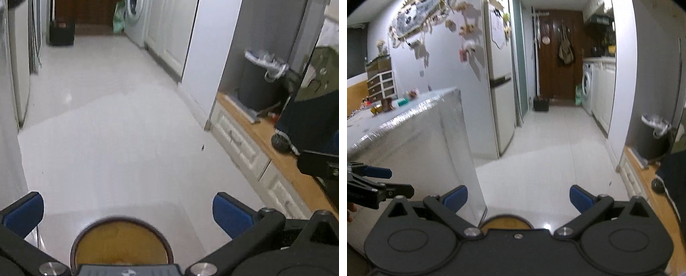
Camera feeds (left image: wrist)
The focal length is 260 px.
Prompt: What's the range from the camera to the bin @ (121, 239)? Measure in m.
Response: 0.686

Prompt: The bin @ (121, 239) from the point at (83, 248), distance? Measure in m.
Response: 0.117

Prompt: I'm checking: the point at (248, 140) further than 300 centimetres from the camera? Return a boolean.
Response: False

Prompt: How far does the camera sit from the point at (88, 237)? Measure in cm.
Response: 61.0

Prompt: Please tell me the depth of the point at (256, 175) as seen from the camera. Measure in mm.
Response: 1181

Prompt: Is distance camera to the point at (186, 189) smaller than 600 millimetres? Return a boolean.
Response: False

